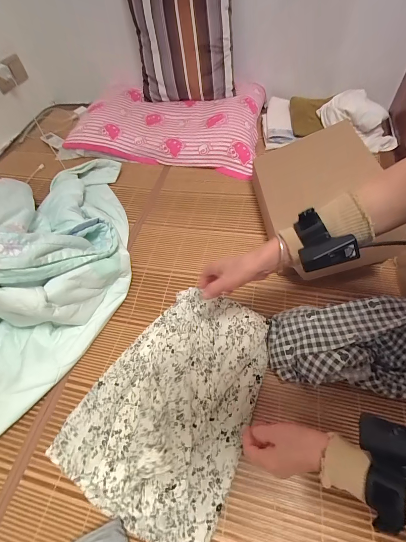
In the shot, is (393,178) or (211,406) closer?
(393,178)

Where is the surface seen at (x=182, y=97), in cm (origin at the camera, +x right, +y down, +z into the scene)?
(-7.6, -63.8, 98.9)

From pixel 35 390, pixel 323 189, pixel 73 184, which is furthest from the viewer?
pixel 323 189

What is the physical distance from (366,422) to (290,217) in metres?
0.751

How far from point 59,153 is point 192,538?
1.127 metres

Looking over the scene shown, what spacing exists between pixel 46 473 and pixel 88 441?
96 millimetres

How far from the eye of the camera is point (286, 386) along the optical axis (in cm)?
51.9

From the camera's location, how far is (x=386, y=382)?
0.475 metres

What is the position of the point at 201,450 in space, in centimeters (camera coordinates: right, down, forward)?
(-0.2, 30.5, 45.7)

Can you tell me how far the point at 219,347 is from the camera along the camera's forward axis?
52.1cm

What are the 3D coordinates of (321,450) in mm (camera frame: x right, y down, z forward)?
(147, 221, 331)

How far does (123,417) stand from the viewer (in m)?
0.475

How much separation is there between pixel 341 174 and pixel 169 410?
839 millimetres

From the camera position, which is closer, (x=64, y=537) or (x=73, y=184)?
(x=64, y=537)

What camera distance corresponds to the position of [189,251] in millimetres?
733

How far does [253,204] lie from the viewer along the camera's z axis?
811 millimetres

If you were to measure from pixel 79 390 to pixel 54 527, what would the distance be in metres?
0.207

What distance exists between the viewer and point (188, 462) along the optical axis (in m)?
0.434

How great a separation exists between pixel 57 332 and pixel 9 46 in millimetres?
1164

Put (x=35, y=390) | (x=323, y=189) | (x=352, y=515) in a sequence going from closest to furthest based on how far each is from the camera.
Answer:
(x=352, y=515) < (x=35, y=390) < (x=323, y=189)

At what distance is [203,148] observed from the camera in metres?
0.907

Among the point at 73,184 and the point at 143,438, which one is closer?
the point at 143,438

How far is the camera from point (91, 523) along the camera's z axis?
1.401 feet
